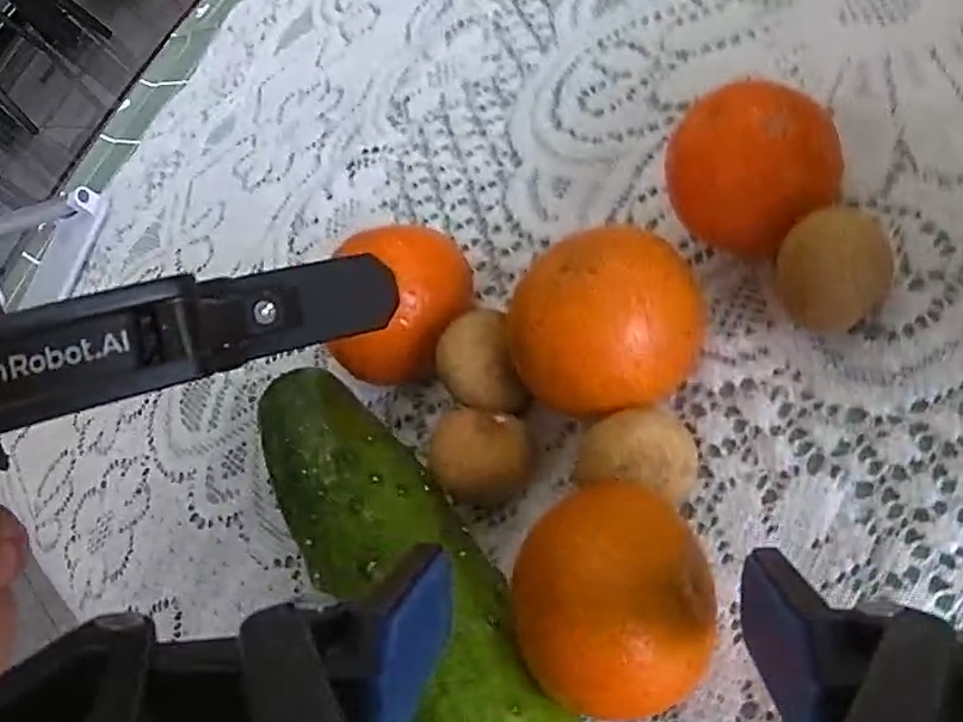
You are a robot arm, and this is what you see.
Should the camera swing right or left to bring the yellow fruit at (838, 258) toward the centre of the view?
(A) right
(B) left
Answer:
A
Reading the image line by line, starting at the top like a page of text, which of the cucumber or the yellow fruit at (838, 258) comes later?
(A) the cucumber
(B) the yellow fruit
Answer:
A
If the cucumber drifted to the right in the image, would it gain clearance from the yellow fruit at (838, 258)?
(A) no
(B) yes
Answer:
A
